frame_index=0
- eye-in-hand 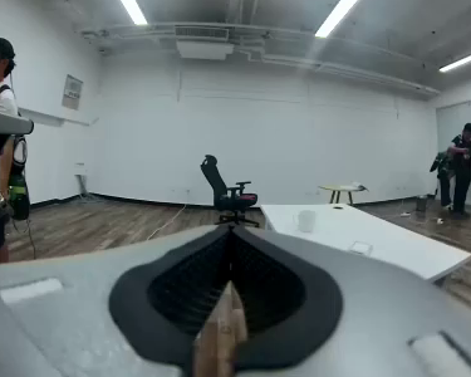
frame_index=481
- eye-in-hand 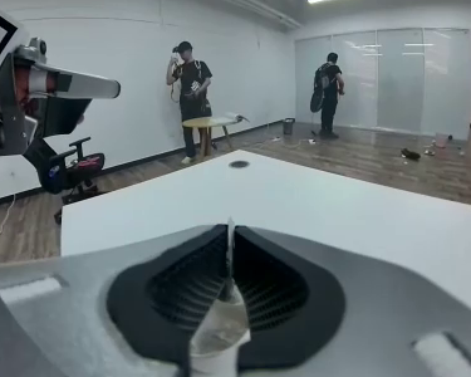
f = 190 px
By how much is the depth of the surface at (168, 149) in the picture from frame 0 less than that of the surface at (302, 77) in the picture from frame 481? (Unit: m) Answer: 1.01
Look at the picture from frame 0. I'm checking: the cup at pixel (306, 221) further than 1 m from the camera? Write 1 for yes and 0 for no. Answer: 0
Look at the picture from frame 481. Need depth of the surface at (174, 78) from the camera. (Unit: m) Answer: 2.05
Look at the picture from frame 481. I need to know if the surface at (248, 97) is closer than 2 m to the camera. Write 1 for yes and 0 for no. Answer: 0
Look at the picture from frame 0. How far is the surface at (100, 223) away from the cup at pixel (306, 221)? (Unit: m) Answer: 2.54
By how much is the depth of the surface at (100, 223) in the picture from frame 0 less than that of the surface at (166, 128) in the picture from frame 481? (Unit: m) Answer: 0.39
